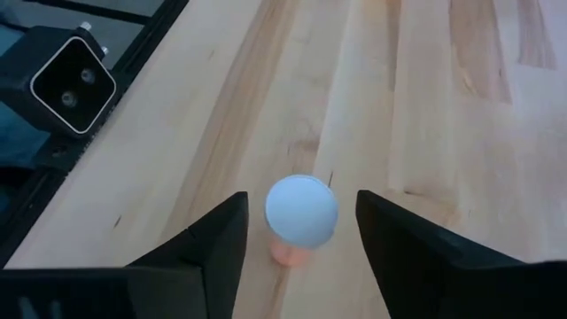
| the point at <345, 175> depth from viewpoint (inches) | 7.0 |
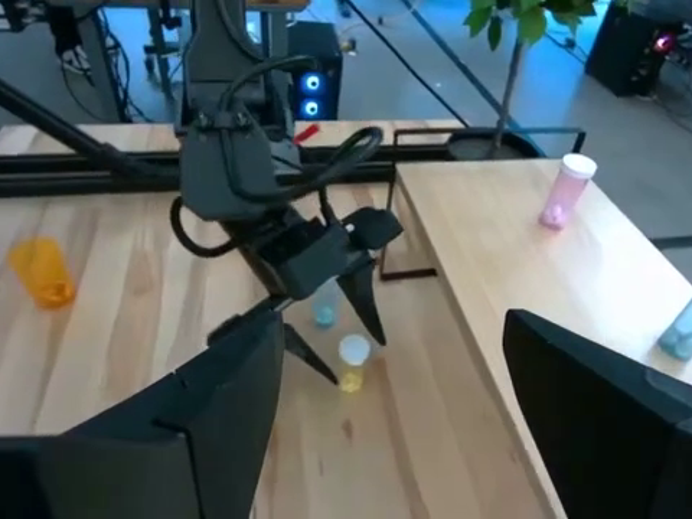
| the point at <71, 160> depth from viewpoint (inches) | 25.0 |
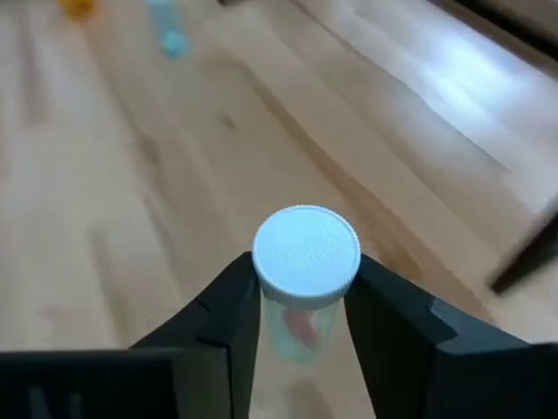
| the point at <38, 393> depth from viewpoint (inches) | 1.4 |
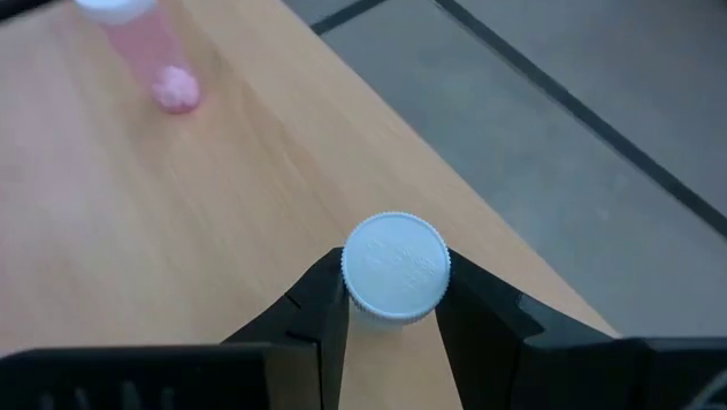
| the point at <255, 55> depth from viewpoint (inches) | 7.8 |
